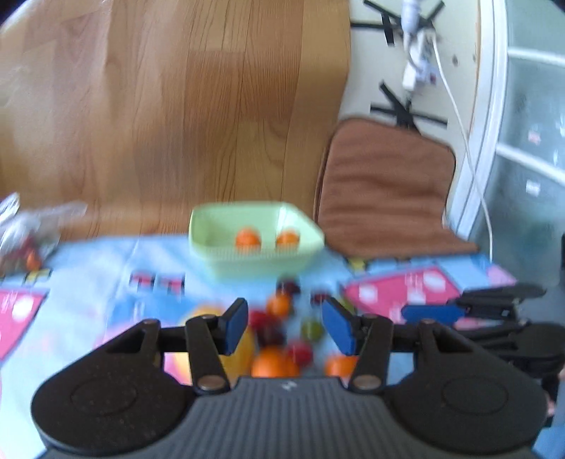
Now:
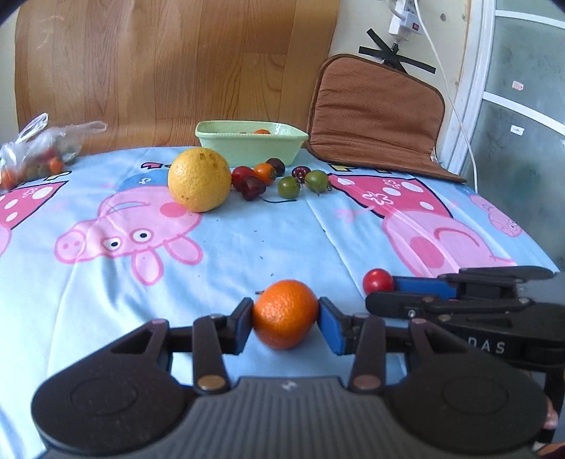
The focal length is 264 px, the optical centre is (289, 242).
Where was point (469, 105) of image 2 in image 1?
[481, 158]
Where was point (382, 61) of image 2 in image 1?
[394, 119]
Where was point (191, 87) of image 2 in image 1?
[179, 164]
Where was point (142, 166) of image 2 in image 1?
[131, 279]
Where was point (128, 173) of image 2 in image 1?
[116, 291]
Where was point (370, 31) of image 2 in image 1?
[382, 85]
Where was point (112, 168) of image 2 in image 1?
[97, 277]
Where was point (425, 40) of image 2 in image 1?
[438, 89]
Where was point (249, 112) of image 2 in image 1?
[248, 191]
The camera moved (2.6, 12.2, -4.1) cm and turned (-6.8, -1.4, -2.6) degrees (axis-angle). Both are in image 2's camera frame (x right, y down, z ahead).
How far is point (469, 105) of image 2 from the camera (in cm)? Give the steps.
In image 1: (481, 158)
Lens distortion: too large to triangulate
Depth: about 51.9 cm
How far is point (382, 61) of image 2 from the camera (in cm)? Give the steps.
In image 1: (394, 119)
Lens distortion: too large to triangulate
Depth: about 47.3 cm
